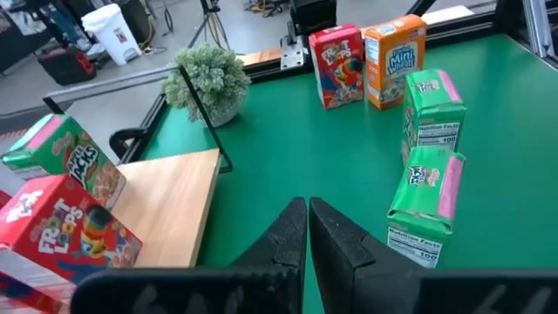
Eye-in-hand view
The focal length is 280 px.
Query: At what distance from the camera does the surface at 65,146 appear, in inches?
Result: around 12.8 inches
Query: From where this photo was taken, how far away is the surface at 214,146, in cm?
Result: around 49.6 centimetres
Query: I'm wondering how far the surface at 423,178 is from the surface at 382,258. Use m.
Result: around 0.163 metres
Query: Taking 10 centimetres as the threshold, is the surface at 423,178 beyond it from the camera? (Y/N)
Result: Y
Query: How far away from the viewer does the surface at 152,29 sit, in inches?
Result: around 152.9 inches
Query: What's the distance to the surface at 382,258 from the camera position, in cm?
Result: around 6.1 centimetres
